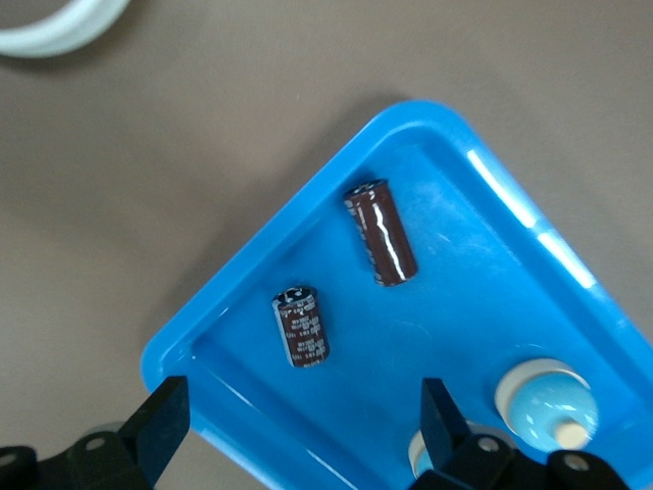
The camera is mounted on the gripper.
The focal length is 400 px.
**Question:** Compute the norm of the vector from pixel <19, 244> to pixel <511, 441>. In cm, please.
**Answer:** Approximately 38.5 centimeters.

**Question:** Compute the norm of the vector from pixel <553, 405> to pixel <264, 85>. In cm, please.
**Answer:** Approximately 27.5 centimeters.

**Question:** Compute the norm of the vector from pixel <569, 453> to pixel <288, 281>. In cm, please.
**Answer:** Approximately 19.5 centimeters.

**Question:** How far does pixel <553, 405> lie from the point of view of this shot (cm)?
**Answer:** Approximately 25.8 centimeters.

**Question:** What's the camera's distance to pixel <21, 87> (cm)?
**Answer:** Approximately 23.4 centimeters.

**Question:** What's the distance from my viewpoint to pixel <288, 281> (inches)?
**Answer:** Approximately 10.6 inches.

